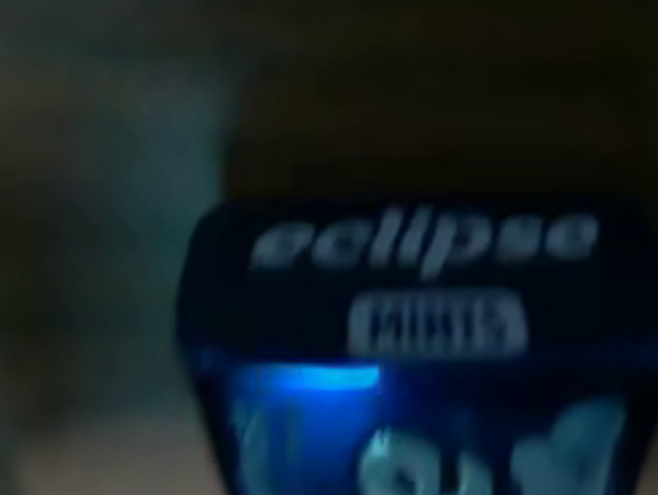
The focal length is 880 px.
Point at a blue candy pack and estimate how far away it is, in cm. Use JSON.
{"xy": [431, 343], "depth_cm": 6.9}
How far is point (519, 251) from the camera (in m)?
0.074
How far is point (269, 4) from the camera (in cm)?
7.0
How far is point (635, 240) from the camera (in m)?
0.075
